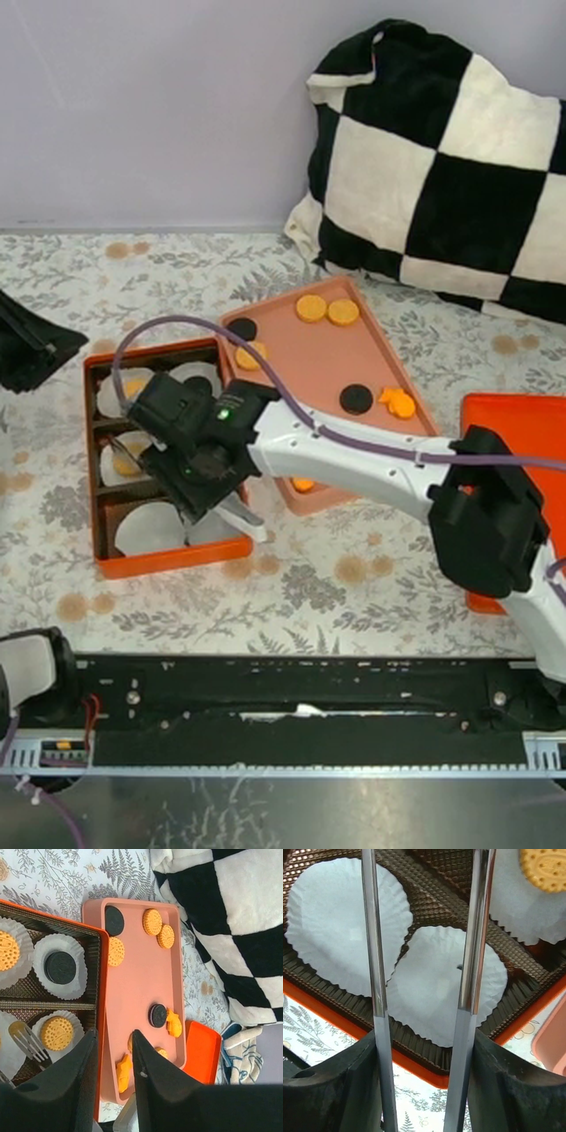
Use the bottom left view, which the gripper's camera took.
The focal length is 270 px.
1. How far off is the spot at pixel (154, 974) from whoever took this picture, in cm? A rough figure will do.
Its depth is about 54 centimetres.
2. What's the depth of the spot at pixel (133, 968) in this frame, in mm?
Roughly 496 millimetres.
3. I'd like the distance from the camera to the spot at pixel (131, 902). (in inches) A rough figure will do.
Close to 18 inches.
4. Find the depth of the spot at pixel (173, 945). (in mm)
Somewhere near 580 millimetres.
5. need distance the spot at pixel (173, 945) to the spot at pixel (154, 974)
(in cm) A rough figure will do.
Straight line: 8 centimetres.
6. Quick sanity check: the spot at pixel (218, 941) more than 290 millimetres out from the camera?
yes
